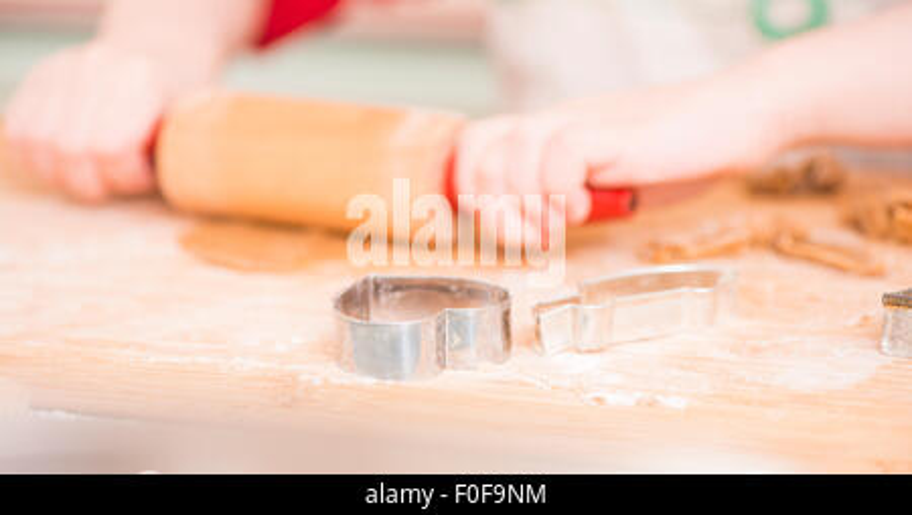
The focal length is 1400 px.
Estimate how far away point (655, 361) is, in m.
0.57
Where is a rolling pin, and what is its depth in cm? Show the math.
Location: (309, 157)
Endpoints: (155, 153), (633, 193)
Apparent span = √((633 − 155)² + (193 − 153)²) = 480 px
Physical span ≈ 24.6 cm
Depth = focal length × physical span ÷ apparent span = 1400 × 24.6 ÷ 480 = 71.8 cm
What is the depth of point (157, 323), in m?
0.61
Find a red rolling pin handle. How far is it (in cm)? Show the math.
Location: (596, 195)
Endpoints: (446, 183), (635, 207)
Apparent span = √((635 − 446)² + (207 − 183)²) = 191 px
Physical span ≈ 9.1 cm
Depth = focal length × physical span ÷ apparent span = 1400 × 9.1 ÷ 191 = 66.7 cm
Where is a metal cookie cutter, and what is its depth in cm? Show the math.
Location: (633, 307)
Endpoints: (536, 329), (732, 282)
Apparent span = √((732 − 536)² + (329 − 282)²) = 202 px
Physical span ≈ 8.5 cm
Depth = focal length × physical span ÷ apparent span = 1400 × 8.5 ÷ 202 = 58.9 cm
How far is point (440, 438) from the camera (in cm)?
54.5
